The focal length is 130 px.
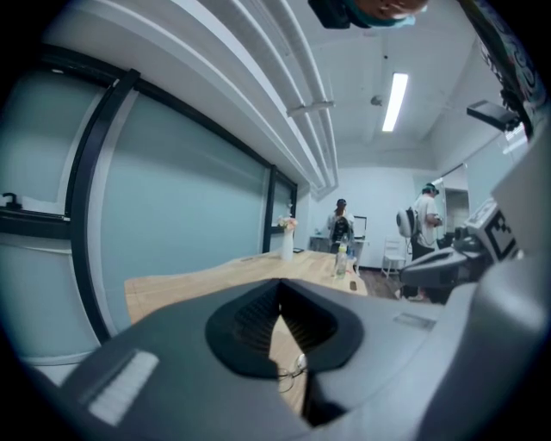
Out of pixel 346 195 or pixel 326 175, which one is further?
pixel 346 195

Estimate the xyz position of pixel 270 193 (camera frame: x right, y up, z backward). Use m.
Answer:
(-0.077, 0.308, -1.651)

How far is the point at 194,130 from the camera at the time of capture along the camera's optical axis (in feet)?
2.510

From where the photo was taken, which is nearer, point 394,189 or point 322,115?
point 322,115

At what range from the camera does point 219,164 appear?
101.6cm

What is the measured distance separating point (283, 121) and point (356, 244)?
2735 millimetres

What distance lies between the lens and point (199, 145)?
826 mm

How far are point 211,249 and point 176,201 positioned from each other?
0.470m

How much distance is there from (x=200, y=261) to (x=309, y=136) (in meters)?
1.616

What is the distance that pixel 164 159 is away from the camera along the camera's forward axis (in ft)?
2.066

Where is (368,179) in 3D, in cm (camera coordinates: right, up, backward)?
(219.7, 91.0, -270.5)

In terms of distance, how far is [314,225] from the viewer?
3118mm

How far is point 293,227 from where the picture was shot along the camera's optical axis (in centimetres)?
94.8

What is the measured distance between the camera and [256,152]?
1.350 m

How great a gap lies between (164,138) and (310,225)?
8.144 ft

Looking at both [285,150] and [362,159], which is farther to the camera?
[362,159]

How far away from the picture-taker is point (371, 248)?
2536 mm

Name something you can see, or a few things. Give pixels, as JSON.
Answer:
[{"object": "glasses", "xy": [292, 370]}]
